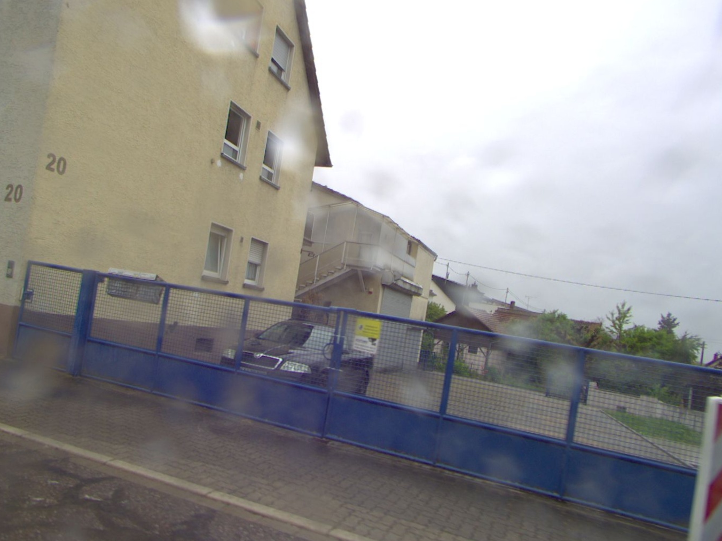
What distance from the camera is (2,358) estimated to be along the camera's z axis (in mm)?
7701

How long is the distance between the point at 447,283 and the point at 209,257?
2228 inches

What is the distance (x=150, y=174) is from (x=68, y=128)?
6.59 ft

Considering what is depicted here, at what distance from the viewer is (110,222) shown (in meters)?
9.46

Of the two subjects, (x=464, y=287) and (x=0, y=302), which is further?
(x=464, y=287)

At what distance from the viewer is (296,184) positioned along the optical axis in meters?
16.5

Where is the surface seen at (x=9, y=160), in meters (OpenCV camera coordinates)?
(-5.61, -1.68, 8.13)

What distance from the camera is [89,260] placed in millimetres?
9072

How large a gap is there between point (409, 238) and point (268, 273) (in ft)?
39.4

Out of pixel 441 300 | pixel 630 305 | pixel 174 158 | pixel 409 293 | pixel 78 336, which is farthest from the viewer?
pixel 441 300

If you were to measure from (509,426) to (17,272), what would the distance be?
992cm

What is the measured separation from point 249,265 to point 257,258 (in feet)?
0.98

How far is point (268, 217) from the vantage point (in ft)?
49.4

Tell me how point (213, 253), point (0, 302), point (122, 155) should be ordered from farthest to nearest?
point (213, 253)
point (122, 155)
point (0, 302)

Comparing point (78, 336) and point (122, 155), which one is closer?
point (78, 336)

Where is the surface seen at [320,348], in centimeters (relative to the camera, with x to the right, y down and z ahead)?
(-50, 90, 627)

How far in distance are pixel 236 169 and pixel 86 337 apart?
6.84m

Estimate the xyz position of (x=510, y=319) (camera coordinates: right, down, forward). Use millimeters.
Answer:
(15785, 5107, 57247)

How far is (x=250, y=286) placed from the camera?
14.7 meters

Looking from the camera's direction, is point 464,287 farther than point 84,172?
Yes

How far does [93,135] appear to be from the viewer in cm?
890

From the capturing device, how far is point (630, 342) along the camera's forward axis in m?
41.5

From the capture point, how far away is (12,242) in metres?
7.95
